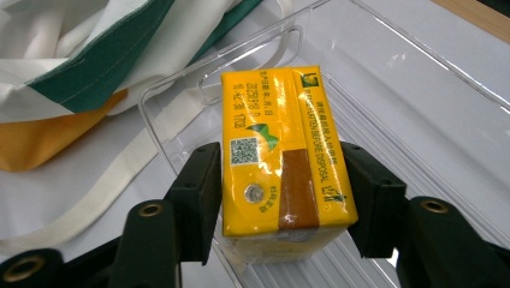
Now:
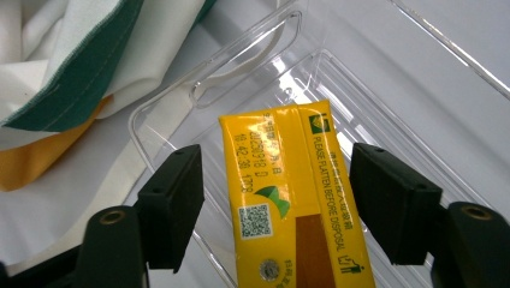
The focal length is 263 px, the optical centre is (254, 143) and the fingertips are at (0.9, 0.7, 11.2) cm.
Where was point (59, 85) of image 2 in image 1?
[84, 60]
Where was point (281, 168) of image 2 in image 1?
[272, 111]
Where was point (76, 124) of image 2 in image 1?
[90, 108]
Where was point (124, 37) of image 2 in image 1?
[147, 36]
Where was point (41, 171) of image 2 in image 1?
[47, 157]
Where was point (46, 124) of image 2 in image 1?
[65, 96]
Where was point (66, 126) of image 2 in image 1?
[81, 107]
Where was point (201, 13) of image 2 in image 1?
[217, 35]
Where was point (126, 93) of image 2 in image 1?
[140, 88]
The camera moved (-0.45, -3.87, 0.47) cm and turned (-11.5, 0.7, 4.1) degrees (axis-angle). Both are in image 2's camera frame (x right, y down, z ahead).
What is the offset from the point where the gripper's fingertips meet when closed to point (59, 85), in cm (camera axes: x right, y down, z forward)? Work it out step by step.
In image 1: (84, 60)
Lens distortion: small
Without the rotation = (84, 60) rotated by (11.5, -0.7, -4.1) degrees = (57, 10)
Parallax in y = 10 − 85 = -75 px
Pixels from centre = 10 − 143 = -133 px
Depth = (focal length × move down − pixels from centre × move ahead) ÷ parallax = (263 × (-3.87) − (-133) × 0.47) ÷ (-75) = (-1017.81 − (-62.51)) ÷ (-75) = -955.3 ÷ (-75) = 12.7 cm
Right of the camera = (x − centre x) × depth ÷ focal length = (59 − 254) × 12.7 ÷ 263 = -9.4 cm
Down from the camera = (y − centre y) × depth ÷ focal length = (85 − 143) × 12.7 ÷ 263 = -2.8 cm
Offset = (right, down, depth) − fingertips = (-9.4, -2.8, 12.7) − (0.9, 0.7, 11.2) = (-10.3, -3.5, 1.5) cm
Between the fingers? no
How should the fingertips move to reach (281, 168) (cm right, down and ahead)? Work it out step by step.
In image 1: (272, 111)
Lens distortion: small
Without the rotation = (272, 111) rotated by (11.5, -0.7, -4.1) degrees = (265, 54)
Parallax in y = 54 − 168 = -114 px
Pixels from centre = 54 − 143 = -89 px
Depth = (focal length × move down − pixels from centre × move ahead) ÷ parallax = (263 × (-3.87) − (-89) × 0.47) ÷ (-114) = (-1017.81 − (-41.83)) ÷ (-114) = -975.98 ÷ (-114) = 8.6 cm
Right of the camera = (x − centre x) × depth ÷ focal length = (281 − 254) × 8.6 ÷ 263 = 0.9 cm
Down from the camera = (y − centre y) × depth ÷ focal length = (168 − 143) × 8.6 ÷ 263 = 0.8 cm
Offset = (right, down, depth) − fingertips = (0.9, 0.8, 8.6) − (0.9, 0.7, 11.2) = (0.0, 0.1, -2.6) cm
Between the fingers? maybe
